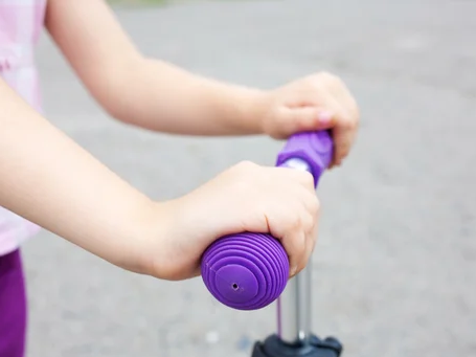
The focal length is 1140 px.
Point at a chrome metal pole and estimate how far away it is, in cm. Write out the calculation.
Position in the image: (296, 296)
Edge pixels: (294, 342), (300, 160)
Apparent size = √((300 − 294)² + (342 − 160)²) = 182 px
True size ≈ 13.0 cm
Distance = focal length × true size ÷ apparent size = 1140 × 13.0 ÷ 182 = 81.4 cm
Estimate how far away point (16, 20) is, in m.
0.827
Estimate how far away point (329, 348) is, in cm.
83.0
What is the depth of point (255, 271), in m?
0.600
